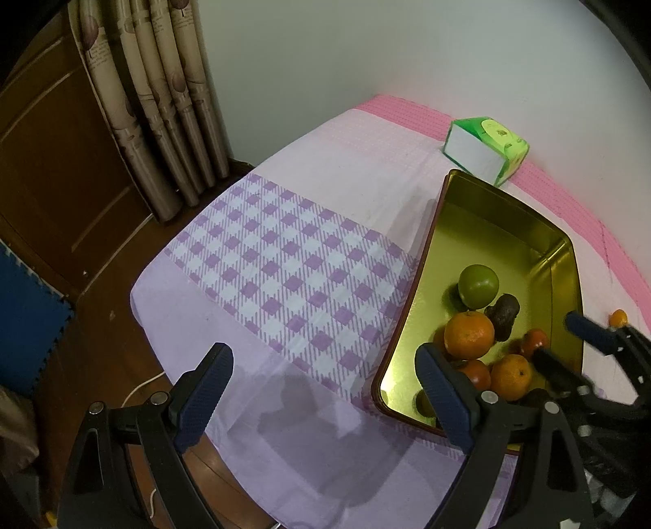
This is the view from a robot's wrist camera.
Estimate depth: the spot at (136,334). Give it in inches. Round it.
28 inches from the camera.
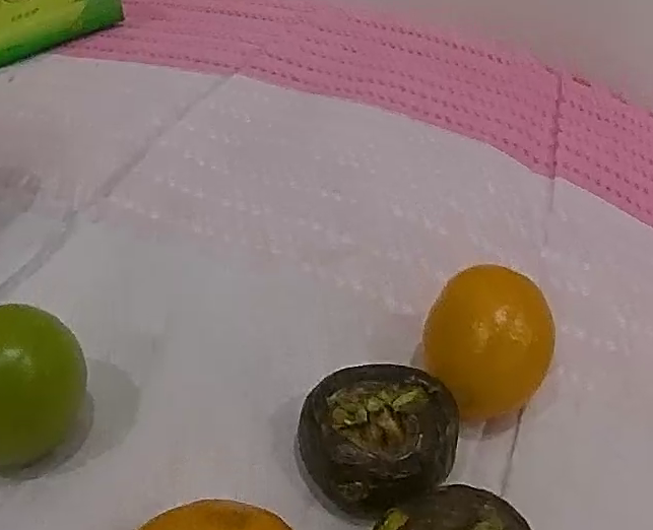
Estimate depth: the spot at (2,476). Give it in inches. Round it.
5 inches from the camera.
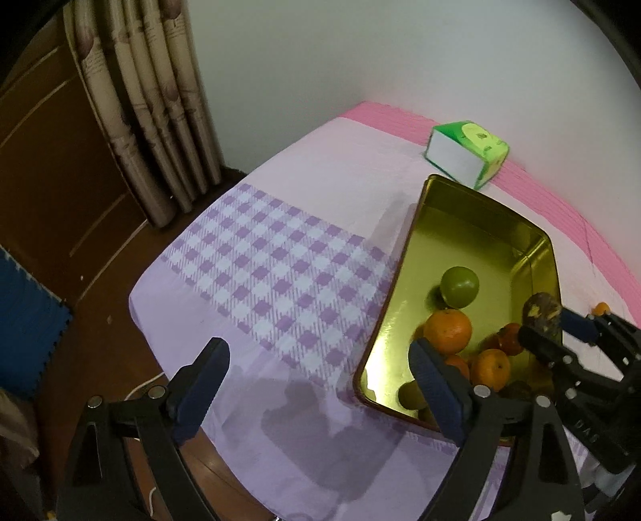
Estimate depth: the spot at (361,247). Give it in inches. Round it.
9 inches from the camera.
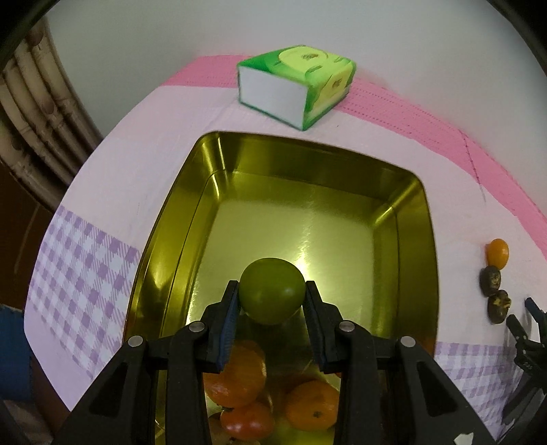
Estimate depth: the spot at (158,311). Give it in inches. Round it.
5 inches from the camera.
